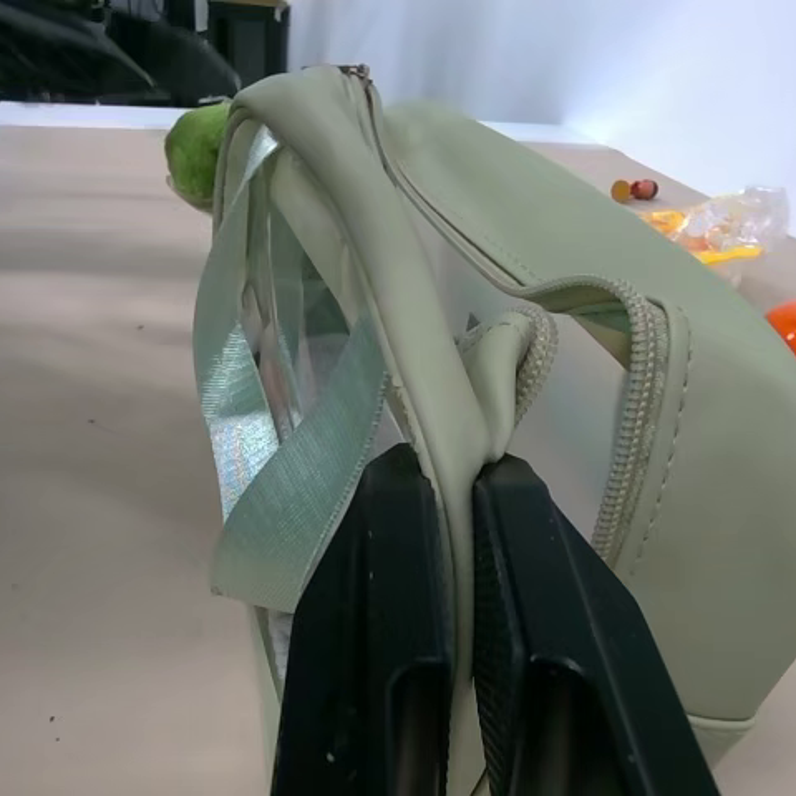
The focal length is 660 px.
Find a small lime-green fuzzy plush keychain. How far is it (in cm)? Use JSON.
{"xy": [193, 141], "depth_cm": 25.2}
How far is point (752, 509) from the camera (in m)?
0.096
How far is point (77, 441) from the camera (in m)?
0.291
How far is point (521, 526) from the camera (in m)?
0.071
